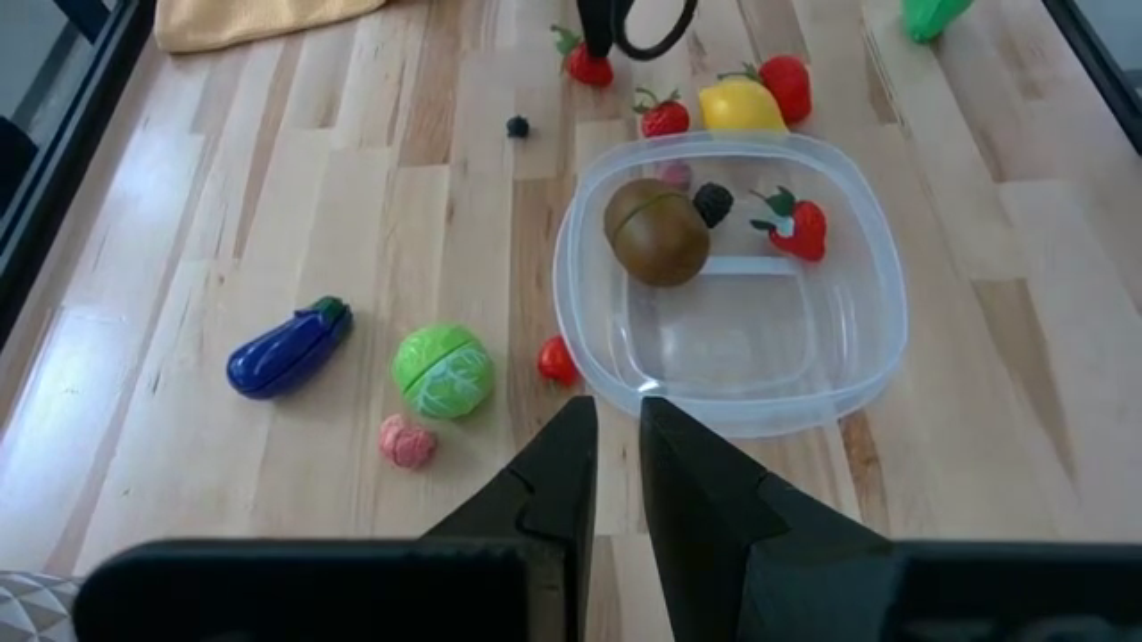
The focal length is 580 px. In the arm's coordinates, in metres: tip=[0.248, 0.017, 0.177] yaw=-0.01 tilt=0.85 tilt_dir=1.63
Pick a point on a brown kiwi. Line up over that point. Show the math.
Brown kiwi: at (652, 220)
Going straight down, the gripper lands at: (630, 556)
Offset right in the picture ≈ 0.019 m
Offset up in the picture ≈ 0.169 m
Picture right, in the arm's axes = (cos(yaw), sin(yaw)) = (cos(-0.01), sin(-0.01)) = (1.000, -0.010)
Picture up, in the arm's axes = (-sin(yaw), cos(yaw)) = (0.010, 1.000)
Move = offset right · picture right + offset up · picture up = 0.019 · (1.000, -0.010) + 0.169 · (0.010, 1.000) = (0.021, 0.169) m
New position = tip + move = (0.248, 0.017) + (0.021, 0.169) = (0.269, 0.186) m
Length of the move = √(0.021² + 0.169²) = 0.170 m
Lined up before the move (within 0.02 m)? 0.170 ≥ 0.02, so no
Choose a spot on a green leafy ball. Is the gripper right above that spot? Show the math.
Green leafy ball: at (441, 362)
Going straight down, the gripper lands at: (630, 556)
Offset right in the picture ≈ -0.091 m
Offset up in the picture ≈ 0.089 m
Picture right, in the arm's axes = (cos(yaw), sin(yaw)) = (cos(-0.01), sin(-0.01)) = (1.000, -0.010)
Picture up, in the arm's axes = (-sin(yaw), cos(yaw)) = (0.010, 1.000)
Move = offset right · picture right + offset up · picture up = -0.091 · (1.000, -0.010) + 0.089 · (0.010, 1.000) = (-0.090, 0.090) m
New position = tip + move = (0.248, 0.017) + (-0.090, 0.090) = (0.158, 0.107) m
Length of the move = √((-0.090)² + 0.090²) = 0.127 m
Lined up (within 0.02 m)? 0.127 ≥ 0.02, so no
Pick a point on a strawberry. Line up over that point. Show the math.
Strawberry: at (584, 68)
Going straight down, the gripper lands at: (630, 556)
Offset right in the picture ≈ -0.018 m
Offset up in the picture ≈ 0.325 m
Picture right, in the arm's axes = (cos(yaw), sin(yaw)) = (cos(-0.01), sin(-0.01)) = (1.000, -0.010)
Picture up, in the arm's axes = (-sin(yaw), cos(yaw)) = (0.010, 1.000)
Move = offset right · picture right + offset up · picture up = -0.018 · (1.000, -0.010) + 0.325 · (0.010, 1.000) = (-0.015, 0.325) m
New position = tip + move = (0.248, 0.017) + (-0.015, 0.325) = (0.233, 0.342) m
Length of the move = √((-0.015)² + 0.325²) = 0.325 m
Lined up before the move (within 0.02 m)? 0.325 ≥ 0.02, so no
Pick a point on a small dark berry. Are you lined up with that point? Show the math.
Small dark berry: at (711, 198)
Going straight down, the gripper lands at: (630, 556)
Offset right in the picture ≈ 0.057 m
Offset up in the picture ≈ 0.196 m
Picture right, in the arm's axes = (cos(yaw), sin(yaw)) = (cos(-0.01), sin(-0.01)) = (1.000, -0.010)
Picture up, in the arm's axes = (-sin(yaw), cos(yaw)) = (0.010, 1.000)
Move = offset right · picture right + offset up · picture up = 0.057 · (1.000, -0.010) + 0.196 · (0.010, 1.000) = (0.059, 0.195) m
New position = tip + move = (0.248, 0.017) + (0.059, 0.195) = (0.307, 0.212) m
Length of the move = √(0.059² + 0.195²) = 0.204 m
Lined up (within 0.02 m)? 0.204 ≥ 0.02, so no
